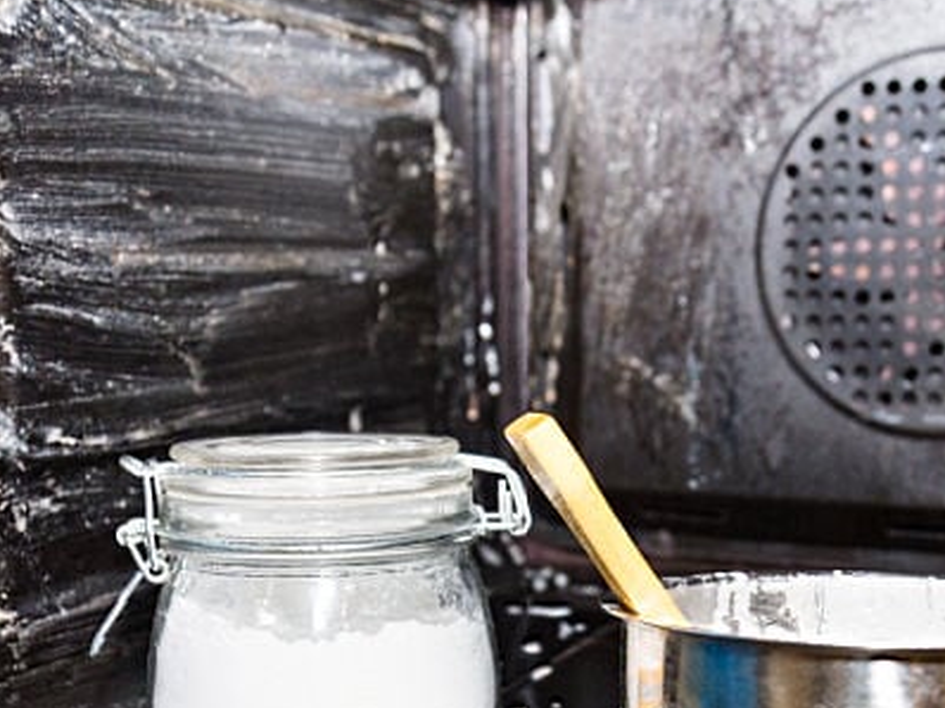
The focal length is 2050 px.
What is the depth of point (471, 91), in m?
0.96
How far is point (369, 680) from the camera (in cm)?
64.2
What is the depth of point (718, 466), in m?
0.94
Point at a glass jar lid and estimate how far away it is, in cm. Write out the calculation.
Position in the image: (321, 495)
Edge pixels: (155, 495), (521, 490)
Span in pixels = √((521 - 155)² + (495 - 490)²) = 366 px
True span ≈ 11.6 cm
Distance from the camera = focal length × true span / span in pixels = 2050 × 11.6 / 366 = 65.0 cm
